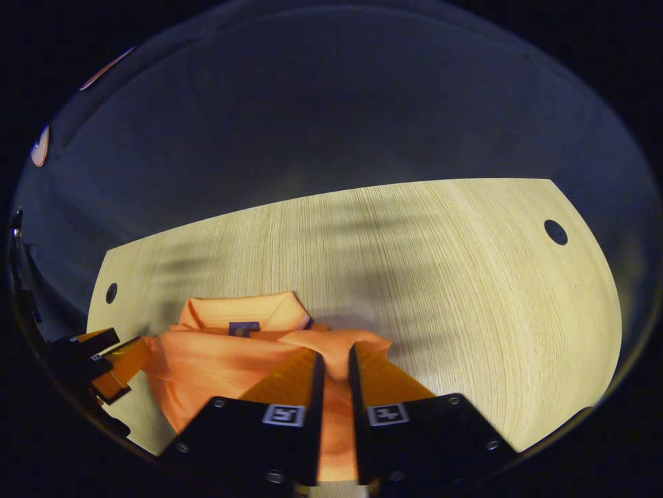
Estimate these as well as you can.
the point at (x=342, y=196) further from lens than the point at (x=217, y=312)
Yes or no? Yes.
In three-dimensional space, how far apart are the point at (x=447, y=108) and the point at (x=419, y=290), in centimetres? 26 cm.
What distance is the point at (x=280, y=276) from the camera at, in centimetres? 27 cm.
How far back from the lens is the point at (x=447, y=108), in centimetres? 19 cm.
